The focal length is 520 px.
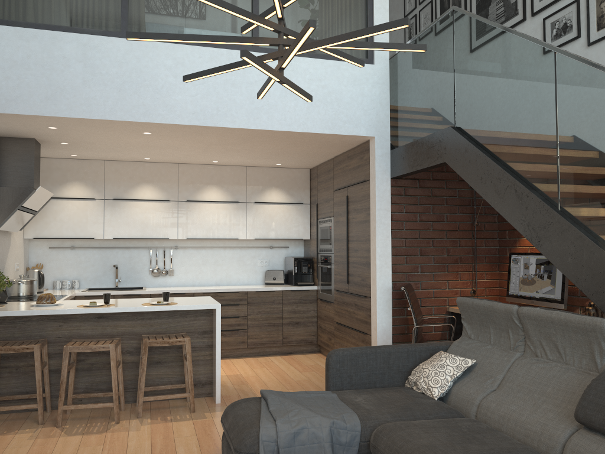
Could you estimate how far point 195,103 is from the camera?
456 centimetres

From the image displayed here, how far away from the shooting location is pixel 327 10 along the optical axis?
4995 mm

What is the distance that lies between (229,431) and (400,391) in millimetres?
1146

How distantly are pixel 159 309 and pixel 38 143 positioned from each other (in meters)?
2.26

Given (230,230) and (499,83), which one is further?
(230,230)

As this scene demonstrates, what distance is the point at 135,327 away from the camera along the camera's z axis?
14.9 feet

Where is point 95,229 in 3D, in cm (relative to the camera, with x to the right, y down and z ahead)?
(-246, 3, 623)

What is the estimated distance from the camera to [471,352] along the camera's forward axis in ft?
11.3

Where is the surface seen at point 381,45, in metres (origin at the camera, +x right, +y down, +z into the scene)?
(0.32, -0.74, 2.13)

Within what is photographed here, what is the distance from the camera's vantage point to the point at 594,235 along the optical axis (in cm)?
280

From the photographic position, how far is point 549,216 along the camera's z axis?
305 centimetres

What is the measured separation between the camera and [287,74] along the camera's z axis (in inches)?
189

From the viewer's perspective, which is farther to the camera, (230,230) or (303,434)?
(230,230)

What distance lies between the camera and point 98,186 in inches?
246

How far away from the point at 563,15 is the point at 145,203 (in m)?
4.84

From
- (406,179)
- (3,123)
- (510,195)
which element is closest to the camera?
(510,195)

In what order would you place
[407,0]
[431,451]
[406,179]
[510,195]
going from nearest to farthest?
1. [431,451]
2. [510,195]
3. [406,179]
4. [407,0]

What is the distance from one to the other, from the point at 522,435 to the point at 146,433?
2.55 m

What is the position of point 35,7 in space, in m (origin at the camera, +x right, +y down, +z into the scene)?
(-2.17, -1.79, 4.27)

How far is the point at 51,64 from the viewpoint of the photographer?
424cm

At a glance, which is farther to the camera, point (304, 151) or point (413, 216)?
point (304, 151)

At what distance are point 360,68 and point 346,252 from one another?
1921 mm

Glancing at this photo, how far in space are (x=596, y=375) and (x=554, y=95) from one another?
1591 millimetres
